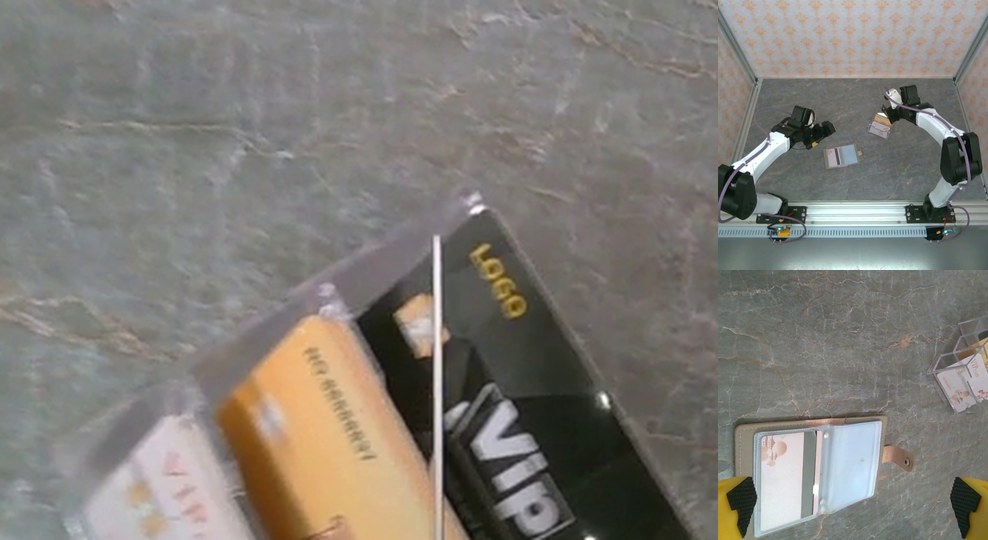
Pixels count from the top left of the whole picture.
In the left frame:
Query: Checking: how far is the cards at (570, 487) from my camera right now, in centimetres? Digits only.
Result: 15.0
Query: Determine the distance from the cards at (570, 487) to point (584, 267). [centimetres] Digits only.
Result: 8.4
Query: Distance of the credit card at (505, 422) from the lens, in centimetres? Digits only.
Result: 15.7
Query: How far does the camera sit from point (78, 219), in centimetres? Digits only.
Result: 23.9
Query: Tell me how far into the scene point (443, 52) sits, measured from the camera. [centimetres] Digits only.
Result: 24.3
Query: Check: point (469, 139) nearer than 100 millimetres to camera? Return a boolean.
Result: false
